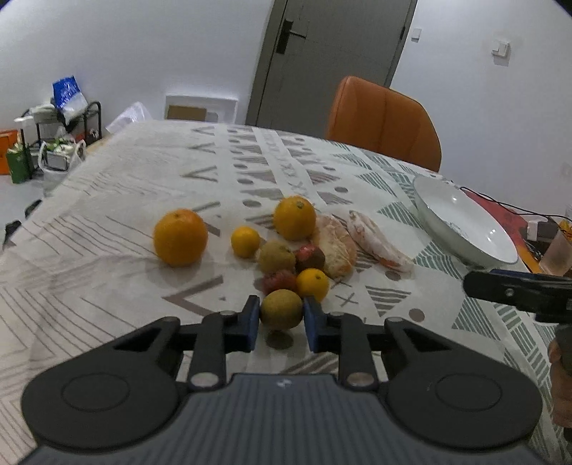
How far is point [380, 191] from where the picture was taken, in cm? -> 36.6 cm.
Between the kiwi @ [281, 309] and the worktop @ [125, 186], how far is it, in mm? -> 217 mm.
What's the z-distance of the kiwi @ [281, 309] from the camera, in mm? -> 136 mm.
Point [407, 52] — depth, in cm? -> 129.0 cm.
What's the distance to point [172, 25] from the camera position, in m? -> 1.075 m.
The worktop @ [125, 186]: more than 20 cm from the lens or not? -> Yes.
